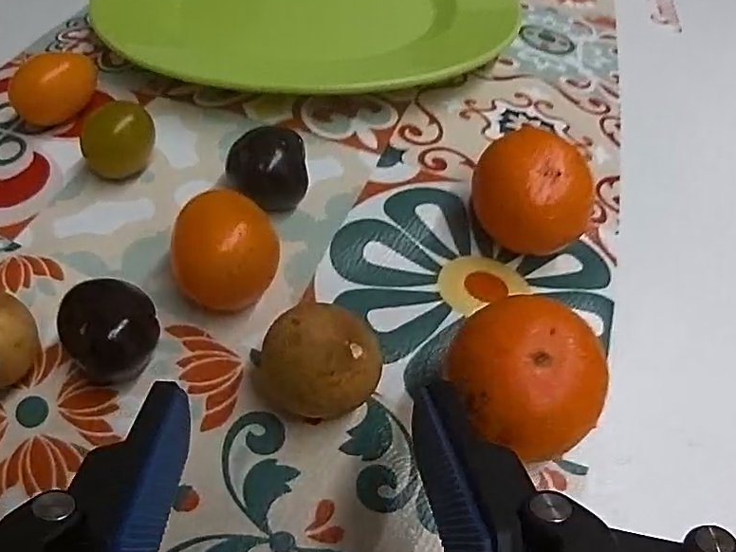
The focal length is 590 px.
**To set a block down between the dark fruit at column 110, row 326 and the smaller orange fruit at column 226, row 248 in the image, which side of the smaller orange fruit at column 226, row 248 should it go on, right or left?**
Left.

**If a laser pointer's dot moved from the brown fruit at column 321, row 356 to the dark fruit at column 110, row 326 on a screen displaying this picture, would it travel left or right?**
Left.

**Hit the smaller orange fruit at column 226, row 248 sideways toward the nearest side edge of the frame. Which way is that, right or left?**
Left.

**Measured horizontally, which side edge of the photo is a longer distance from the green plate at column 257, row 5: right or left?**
Right.

